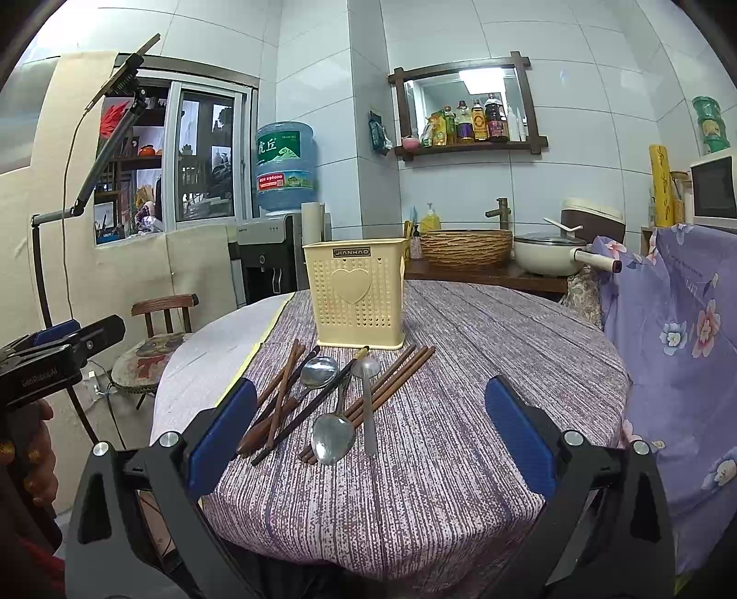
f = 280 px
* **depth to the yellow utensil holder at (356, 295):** 0.398 metres
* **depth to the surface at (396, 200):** 1.412 metres
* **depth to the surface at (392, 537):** 0.128 metres
